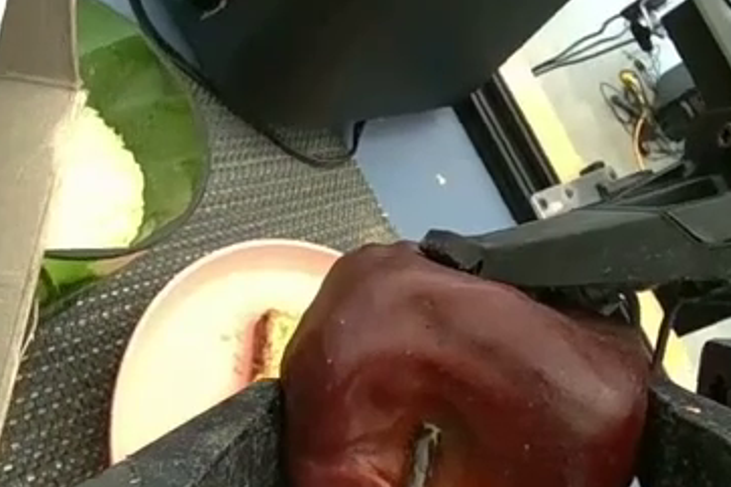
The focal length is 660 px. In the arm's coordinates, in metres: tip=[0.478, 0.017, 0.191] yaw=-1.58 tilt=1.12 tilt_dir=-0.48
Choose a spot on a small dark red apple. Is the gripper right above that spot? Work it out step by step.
Small dark red apple: pixel (455, 437)
Spot straight below the gripper: (459, 413)
Error right in the image ~ -0.011 m
Error up in the image ~ -0.009 m
Image right, in the arm's axes = (cos(yaw), sin(yaw)) = (cos(-1.58), sin(-1.58)) = (-0.009, -1.000)
Image up, in the arm's axes = (-sin(yaw), cos(yaw)) = (1.000, -0.009)
Move = error right * image right + error up * image up = -0.011 * (-0.009, -1.000) + (-0.009) * (1.000, -0.009) = (-0.009, 0.011) m
Goal = tip + move = (0.478, 0.017) + (-0.009, 0.011) = (0.469, 0.028) m
Length of the move = sqrt((-0.009)**2 + 0.011**2) = 0.014 m
Lined up (within 0.02 m)? 0.014 < 0.02, so yes
